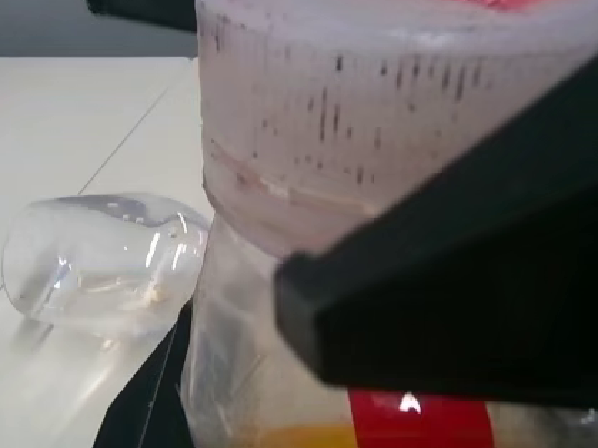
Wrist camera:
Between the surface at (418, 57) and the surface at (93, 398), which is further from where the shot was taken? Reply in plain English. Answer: The surface at (93, 398) is more distant.
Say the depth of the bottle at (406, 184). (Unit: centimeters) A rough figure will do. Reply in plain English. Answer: Around 6 centimeters.
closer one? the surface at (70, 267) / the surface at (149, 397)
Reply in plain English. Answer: The surface at (149, 397) is the nearer one.
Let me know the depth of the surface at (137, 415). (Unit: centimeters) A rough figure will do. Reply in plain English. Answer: I'd say 6 centimeters.
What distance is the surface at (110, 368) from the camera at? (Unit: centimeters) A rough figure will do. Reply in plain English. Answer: That's 25 centimeters.
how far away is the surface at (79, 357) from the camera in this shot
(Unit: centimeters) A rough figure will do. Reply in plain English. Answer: It's about 26 centimeters away.
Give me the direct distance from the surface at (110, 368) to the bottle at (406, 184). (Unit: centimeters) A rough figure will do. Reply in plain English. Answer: I get 23 centimeters.
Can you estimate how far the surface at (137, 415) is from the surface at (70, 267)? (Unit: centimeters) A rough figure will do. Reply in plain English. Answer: It's about 20 centimeters.
